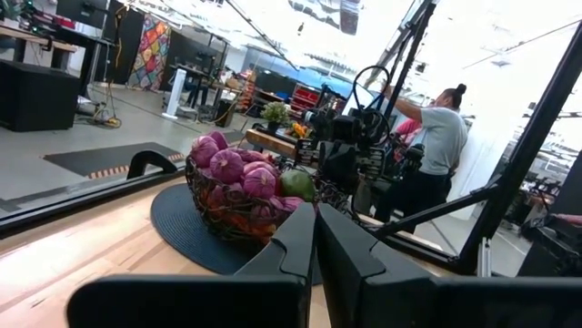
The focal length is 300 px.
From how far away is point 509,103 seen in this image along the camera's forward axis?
4.697m

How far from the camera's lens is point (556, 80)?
2.048 ft

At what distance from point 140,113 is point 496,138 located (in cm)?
585.3

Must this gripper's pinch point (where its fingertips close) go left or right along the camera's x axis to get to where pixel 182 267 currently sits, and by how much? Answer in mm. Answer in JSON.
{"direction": "left", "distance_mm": 158}

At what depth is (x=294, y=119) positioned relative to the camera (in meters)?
2.193

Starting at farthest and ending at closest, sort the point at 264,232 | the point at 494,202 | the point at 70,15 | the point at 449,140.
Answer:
the point at 70,15 > the point at 449,140 > the point at 494,202 > the point at 264,232

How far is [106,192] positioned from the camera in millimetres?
480

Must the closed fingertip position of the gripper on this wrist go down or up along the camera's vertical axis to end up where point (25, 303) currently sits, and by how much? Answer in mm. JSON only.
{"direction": "down", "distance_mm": 108}

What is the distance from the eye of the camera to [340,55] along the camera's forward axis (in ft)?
17.769

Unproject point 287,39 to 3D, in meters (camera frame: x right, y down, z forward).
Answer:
(-0.095, -2.391, 5.545)

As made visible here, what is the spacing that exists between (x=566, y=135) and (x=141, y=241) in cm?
578.4

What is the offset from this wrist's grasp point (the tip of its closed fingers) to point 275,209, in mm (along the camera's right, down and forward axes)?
(-34, 42, 316)

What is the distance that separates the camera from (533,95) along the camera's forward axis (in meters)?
4.478

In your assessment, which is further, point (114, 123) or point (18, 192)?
point (114, 123)

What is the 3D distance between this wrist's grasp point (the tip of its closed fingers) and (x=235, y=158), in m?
0.358

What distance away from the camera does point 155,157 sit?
64.9 centimetres

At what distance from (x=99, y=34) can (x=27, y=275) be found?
4517 millimetres

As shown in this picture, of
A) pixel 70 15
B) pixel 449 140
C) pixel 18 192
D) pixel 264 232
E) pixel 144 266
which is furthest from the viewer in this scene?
pixel 70 15

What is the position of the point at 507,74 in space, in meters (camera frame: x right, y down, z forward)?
(3.458, -1.481, 4.682)

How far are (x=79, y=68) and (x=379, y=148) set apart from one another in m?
4.543

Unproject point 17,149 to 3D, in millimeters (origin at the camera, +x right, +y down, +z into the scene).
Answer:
(-2194, -132, 2323)

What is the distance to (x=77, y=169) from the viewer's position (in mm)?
2374

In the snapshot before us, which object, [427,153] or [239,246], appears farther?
[427,153]

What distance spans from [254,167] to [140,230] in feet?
0.637

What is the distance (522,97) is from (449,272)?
5.229 meters

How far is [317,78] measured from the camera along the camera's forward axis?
5686 mm
